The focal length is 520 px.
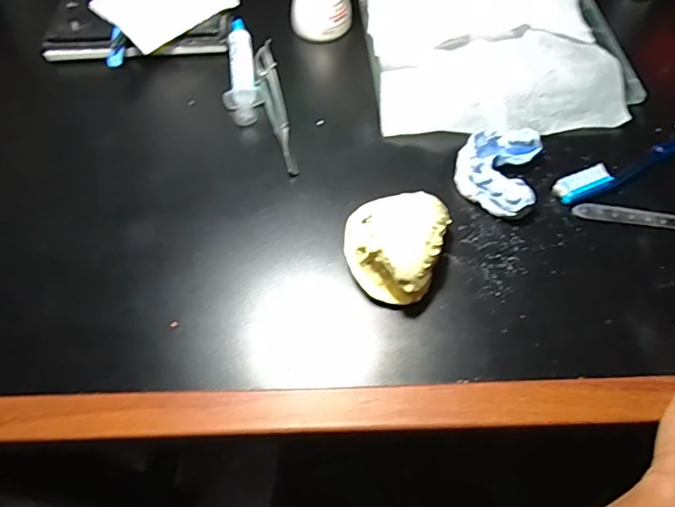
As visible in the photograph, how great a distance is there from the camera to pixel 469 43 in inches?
16.41

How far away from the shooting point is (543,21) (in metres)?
0.421

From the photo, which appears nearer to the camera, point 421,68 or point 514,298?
point 514,298

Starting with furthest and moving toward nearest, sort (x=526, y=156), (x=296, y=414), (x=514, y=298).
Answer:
1. (x=526, y=156)
2. (x=514, y=298)
3. (x=296, y=414)

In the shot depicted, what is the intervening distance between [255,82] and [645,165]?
0.959 ft

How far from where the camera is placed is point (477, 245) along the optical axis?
0.339 m

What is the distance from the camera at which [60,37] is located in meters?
0.424

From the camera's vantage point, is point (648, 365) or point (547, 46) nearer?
point (648, 365)

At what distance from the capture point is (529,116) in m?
0.386

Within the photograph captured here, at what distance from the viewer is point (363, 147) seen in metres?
0.385

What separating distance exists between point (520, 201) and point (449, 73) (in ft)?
0.420

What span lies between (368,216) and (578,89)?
202mm

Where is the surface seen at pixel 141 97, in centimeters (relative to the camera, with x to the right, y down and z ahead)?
(-15.8, -12.6, 41.7)

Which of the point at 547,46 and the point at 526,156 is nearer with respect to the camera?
the point at 526,156

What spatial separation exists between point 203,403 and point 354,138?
21.6cm

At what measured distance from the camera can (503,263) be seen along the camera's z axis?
331 mm

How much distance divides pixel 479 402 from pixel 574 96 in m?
0.244

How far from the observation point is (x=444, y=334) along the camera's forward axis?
12.16 inches

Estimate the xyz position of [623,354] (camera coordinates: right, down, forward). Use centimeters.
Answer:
(16.4, 5.8, 29.7)

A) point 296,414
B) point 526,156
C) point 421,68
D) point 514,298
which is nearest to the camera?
point 296,414

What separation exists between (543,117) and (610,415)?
21.8 centimetres

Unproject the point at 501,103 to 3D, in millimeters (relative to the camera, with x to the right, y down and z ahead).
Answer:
(121, -111, 382)

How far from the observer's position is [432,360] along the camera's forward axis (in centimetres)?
30.1
